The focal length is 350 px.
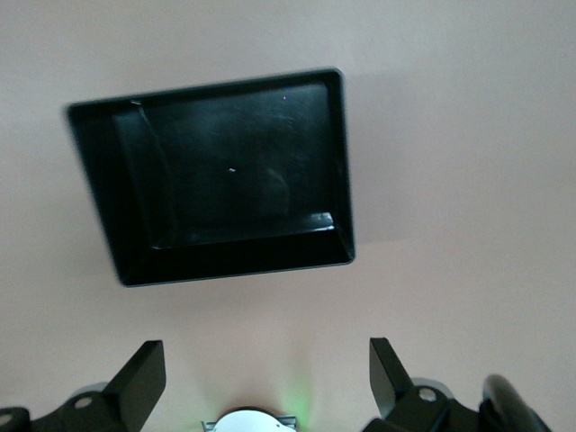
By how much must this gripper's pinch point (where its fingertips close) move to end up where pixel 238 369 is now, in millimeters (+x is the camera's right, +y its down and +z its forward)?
(-87, 224, 484)

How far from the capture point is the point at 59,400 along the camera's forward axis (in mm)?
681

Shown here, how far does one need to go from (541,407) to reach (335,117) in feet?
2.258

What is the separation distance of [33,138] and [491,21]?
651 mm

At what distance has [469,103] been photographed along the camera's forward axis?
478mm

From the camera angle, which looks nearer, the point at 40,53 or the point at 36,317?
the point at 40,53

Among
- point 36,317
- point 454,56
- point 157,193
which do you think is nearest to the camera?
point 454,56

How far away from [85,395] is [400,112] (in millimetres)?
480

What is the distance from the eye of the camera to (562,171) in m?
0.509

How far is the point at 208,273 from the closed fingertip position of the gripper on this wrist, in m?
0.339

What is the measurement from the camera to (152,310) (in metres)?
0.605

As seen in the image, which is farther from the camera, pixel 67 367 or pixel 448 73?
pixel 67 367

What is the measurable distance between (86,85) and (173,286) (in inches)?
13.02

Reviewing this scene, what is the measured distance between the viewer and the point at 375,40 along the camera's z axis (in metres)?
0.453

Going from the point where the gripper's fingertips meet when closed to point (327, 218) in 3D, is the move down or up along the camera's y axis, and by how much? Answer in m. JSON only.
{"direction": "up", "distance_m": 0.058}

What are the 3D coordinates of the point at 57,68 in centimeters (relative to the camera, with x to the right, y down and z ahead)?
(-31.8, -20.3, 47.1)

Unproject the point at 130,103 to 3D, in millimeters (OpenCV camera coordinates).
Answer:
(-217, -155, 469)

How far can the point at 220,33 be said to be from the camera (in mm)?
454

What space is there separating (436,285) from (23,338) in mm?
742

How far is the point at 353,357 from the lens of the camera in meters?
0.634

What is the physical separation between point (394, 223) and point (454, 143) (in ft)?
0.472

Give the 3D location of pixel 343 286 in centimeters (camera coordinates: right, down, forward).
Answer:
(8.9, 11.6, 58.3)

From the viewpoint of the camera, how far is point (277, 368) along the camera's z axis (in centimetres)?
64.6

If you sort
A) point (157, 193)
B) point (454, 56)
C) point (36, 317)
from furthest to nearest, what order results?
point (36, 317), point (157, 193), point (454, 56)

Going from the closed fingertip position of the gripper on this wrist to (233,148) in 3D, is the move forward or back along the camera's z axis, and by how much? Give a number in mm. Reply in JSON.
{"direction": "forward", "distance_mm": 340}

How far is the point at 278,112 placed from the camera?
1.591 ft

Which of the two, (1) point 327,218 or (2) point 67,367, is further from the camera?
(2) point 67,367
